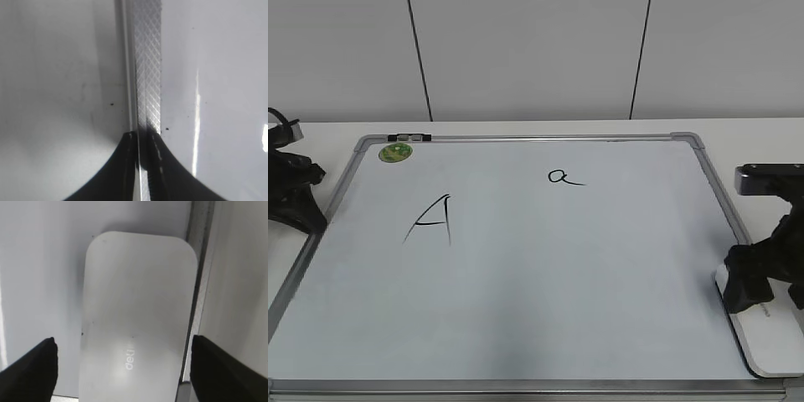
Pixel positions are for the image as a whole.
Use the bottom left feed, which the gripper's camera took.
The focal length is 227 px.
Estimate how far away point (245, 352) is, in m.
0.171
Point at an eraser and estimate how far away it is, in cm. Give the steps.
Location: (136, 335)
Edge pixels: (81, 325), (186, 334)
Span in pixels = √((186 − 81)² + (334 − 325)²) = 105 px
Real span ≈ 6.4 cm
Depth = focal length × real span ÷ span in pixels = 227 × 6.4 ÷ 105 = 13.8 cm
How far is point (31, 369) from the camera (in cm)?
9.0
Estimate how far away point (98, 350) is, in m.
0.143
